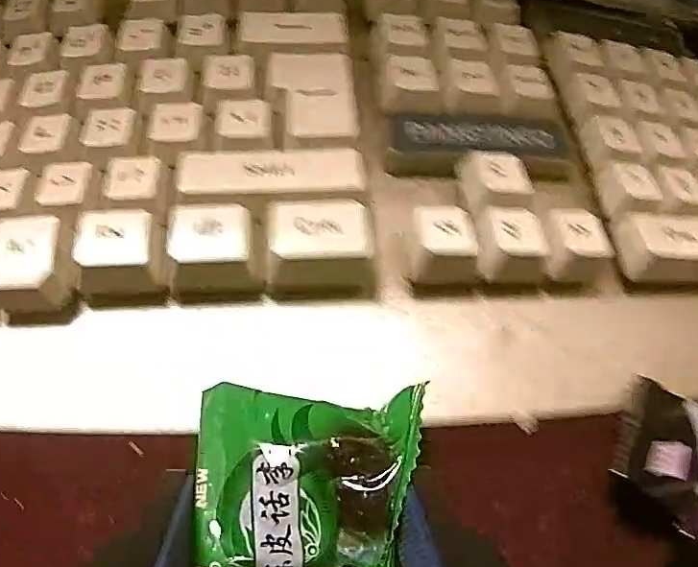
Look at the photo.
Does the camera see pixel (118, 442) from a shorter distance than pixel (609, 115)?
Yes.
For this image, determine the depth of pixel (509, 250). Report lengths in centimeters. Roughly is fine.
Around 14 centimetres.
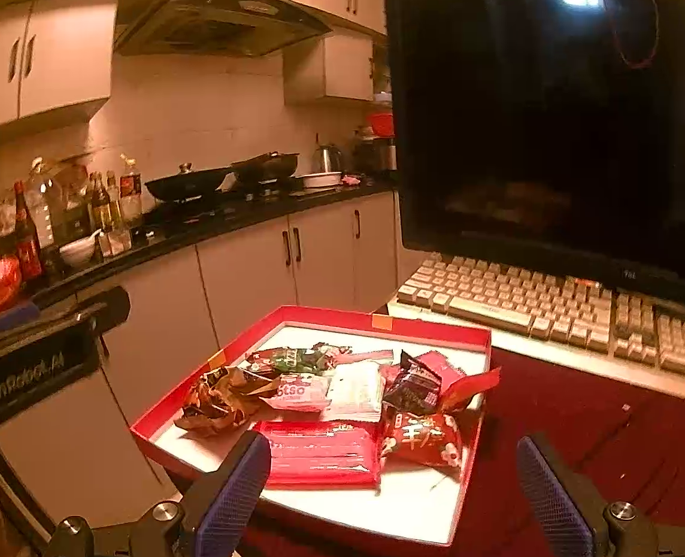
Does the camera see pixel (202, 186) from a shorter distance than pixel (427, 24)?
No.
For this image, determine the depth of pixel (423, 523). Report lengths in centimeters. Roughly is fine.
Around 19 centimetres.
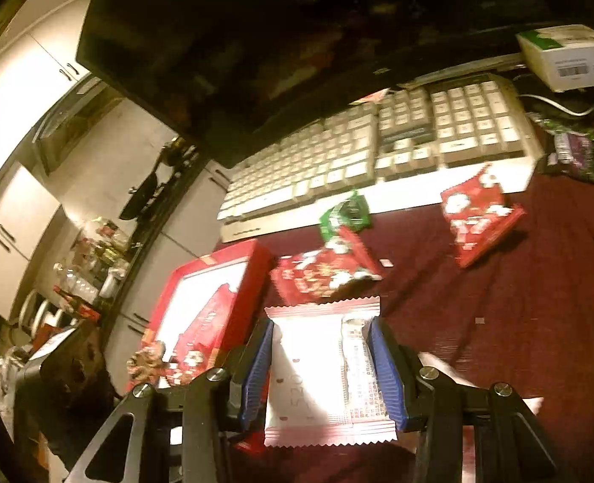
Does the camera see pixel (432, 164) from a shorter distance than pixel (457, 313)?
No.
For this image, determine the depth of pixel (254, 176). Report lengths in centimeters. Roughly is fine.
Around 40 centimetres.
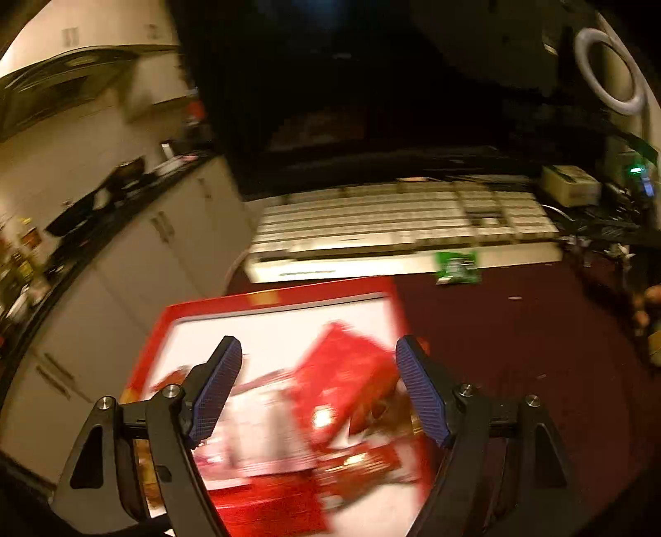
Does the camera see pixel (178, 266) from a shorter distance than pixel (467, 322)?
No.
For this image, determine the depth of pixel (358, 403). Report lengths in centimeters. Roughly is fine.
Around 15 centimetres.
